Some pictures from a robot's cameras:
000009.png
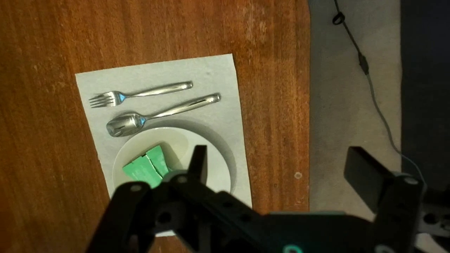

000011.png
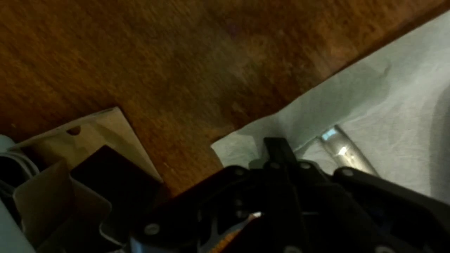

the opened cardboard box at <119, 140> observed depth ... 19.1 cm
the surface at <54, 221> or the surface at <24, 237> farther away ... the surface at <54, 221>
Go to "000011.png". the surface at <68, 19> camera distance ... 16.5 cm
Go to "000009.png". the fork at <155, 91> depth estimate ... 45.4 cm
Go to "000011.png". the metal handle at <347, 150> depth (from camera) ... 16.9 cm
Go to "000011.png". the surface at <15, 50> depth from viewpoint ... 17.6 cm
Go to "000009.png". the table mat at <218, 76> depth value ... 44.9 cm
